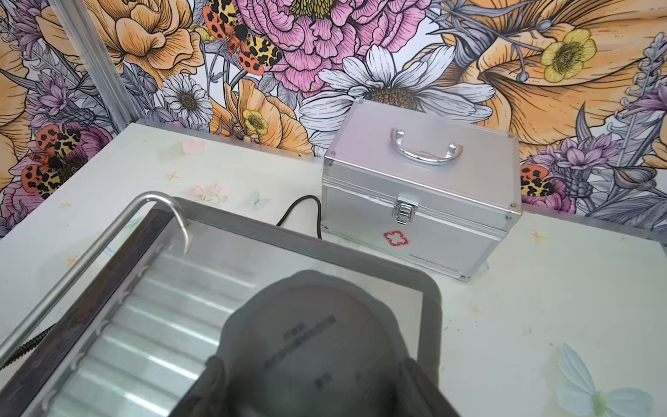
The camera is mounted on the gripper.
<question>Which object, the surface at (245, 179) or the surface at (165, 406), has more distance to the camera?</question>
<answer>The surface at (245, 179) is farther.</answer>
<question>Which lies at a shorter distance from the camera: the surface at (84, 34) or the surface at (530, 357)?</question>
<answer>That's the surface at (530, 357).</answer>
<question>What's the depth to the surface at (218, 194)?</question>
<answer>Close to 0.567 m.</answer>
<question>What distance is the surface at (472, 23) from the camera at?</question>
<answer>About 0.437 m from the camera.</answer>
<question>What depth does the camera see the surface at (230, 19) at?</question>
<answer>Depth: 0.501 m.</answer>
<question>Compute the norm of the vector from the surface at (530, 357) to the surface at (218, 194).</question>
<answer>Roughly 0.560 m.</answer>
